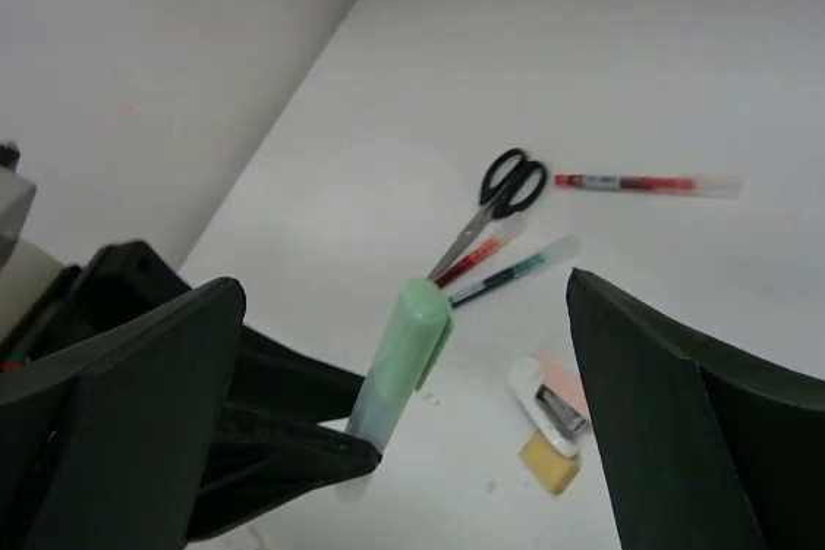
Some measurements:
the scissors z distance from camera	50.4 centimetres
distance from fingertips to the small yellowish block	26.1 centimetres
